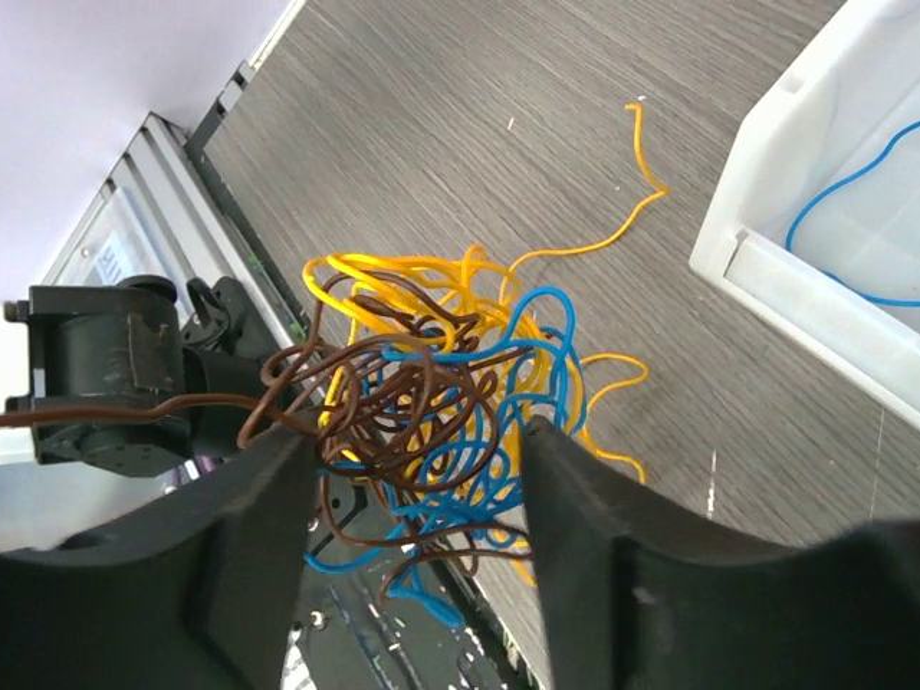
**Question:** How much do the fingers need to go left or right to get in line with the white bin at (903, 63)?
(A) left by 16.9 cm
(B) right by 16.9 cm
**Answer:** (B) right by 16.9 cm

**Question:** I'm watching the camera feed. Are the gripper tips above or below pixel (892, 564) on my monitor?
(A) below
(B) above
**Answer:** (B) above

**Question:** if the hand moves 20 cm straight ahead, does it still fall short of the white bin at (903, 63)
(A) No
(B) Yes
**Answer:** (A) No

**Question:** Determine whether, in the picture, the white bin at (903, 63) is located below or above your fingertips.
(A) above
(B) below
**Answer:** (A) above

